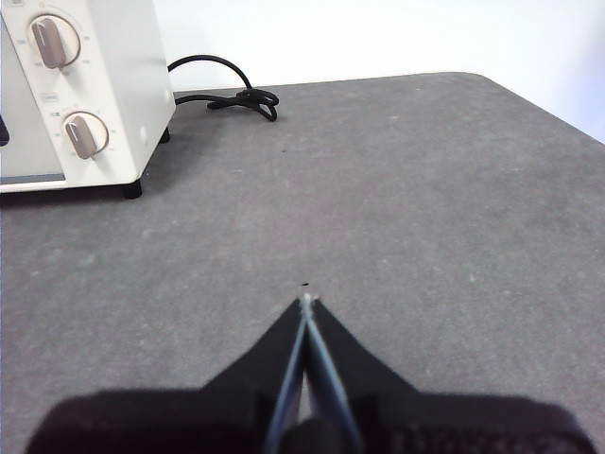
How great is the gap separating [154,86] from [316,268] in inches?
11.17

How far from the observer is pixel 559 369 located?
249 mm

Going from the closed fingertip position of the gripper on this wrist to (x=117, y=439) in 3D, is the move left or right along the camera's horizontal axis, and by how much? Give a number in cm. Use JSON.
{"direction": "left", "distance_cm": 2.3}

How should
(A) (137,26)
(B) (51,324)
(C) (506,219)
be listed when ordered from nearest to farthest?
(B) (51,324) → (C) (506,219) → (A) (137,26)

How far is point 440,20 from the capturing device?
71.1cm

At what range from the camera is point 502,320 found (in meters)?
0.281

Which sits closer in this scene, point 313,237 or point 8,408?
point 8,408

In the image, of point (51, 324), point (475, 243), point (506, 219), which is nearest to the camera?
point (51, 324)

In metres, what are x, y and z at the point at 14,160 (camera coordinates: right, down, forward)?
(-0.257, -0.057, 0.373)

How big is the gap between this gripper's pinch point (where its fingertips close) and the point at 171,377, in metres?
0.156

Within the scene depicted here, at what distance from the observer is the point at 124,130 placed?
1.217 ft

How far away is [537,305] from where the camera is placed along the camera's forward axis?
0.292 metres

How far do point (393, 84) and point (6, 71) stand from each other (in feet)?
1.824

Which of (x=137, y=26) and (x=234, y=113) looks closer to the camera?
(x=137, y=26)

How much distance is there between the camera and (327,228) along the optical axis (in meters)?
0.374

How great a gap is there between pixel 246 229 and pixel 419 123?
315 millimetres

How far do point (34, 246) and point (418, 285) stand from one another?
0.318m

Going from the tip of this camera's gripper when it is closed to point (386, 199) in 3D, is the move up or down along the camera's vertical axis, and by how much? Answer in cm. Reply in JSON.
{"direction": "up", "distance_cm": 5.2}

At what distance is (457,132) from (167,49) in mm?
475

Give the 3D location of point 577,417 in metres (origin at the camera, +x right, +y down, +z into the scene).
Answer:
(0.140, 0.101, 0.224)

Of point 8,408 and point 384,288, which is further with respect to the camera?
point 384,288

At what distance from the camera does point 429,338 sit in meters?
0.271

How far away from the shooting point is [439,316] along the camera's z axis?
11.22 inches

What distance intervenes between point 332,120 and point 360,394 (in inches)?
21.58

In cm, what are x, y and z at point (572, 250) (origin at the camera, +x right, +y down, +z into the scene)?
(20.7, 1.9, 33.8)

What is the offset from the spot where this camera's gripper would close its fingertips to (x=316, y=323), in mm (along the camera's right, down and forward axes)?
(2, -1, -24)

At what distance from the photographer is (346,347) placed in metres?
0.097
